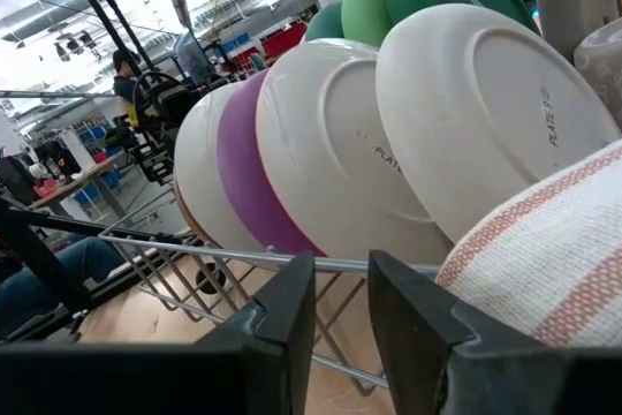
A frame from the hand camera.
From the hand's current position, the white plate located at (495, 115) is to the right.
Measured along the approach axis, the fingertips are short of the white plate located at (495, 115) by 3 inches.
